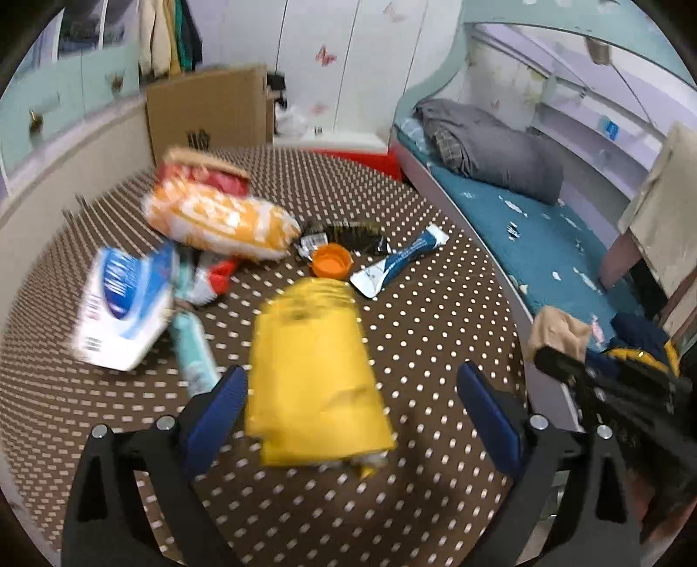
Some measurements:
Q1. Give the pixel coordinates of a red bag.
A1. <205, 177>

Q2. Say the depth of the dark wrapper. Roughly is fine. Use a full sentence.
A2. From where the picture was taken, the dark wrapper is about 0.22 meters away.

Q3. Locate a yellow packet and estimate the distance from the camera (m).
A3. <314, 374>, 0.11 meters

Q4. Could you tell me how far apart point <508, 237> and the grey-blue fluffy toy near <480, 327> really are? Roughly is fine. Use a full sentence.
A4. The camera can't see the grey-blue fluffy toy from here.

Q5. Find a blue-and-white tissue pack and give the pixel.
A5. <121, 305>

